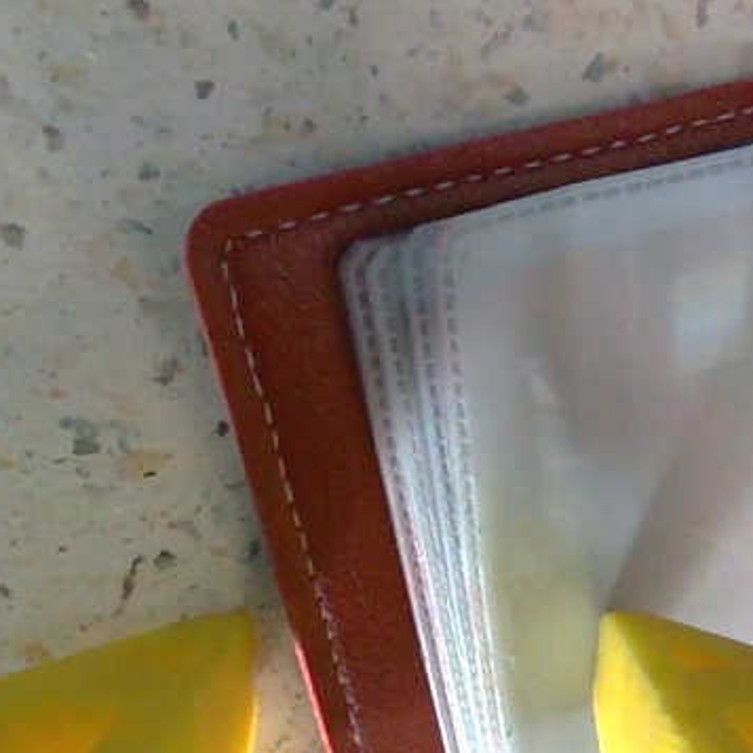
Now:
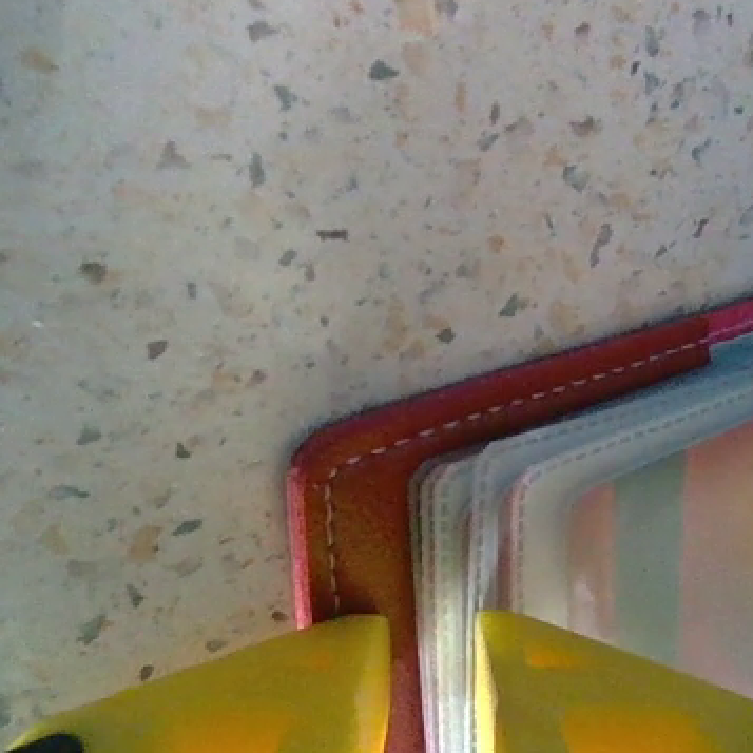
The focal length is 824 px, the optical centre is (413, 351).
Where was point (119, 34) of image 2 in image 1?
out of view
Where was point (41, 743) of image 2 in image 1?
on the gripper
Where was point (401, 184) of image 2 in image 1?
out of view
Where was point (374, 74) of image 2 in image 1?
out of view
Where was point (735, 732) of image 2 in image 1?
on the gripper
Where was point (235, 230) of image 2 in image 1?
out of view
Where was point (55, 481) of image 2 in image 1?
[121, 214]
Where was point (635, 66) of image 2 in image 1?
out of view
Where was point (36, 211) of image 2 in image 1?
out of view
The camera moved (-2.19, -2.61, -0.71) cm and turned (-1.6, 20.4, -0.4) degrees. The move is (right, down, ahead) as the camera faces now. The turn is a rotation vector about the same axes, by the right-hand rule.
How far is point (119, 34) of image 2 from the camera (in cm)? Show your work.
Same point in image 1: out of view, so can't triangulate
Depth ≈ 6.1 cm
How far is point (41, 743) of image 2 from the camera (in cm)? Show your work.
Same point in image 1: it moves with the camera, so can't triangulate
Depth ≈ 6.3 cm
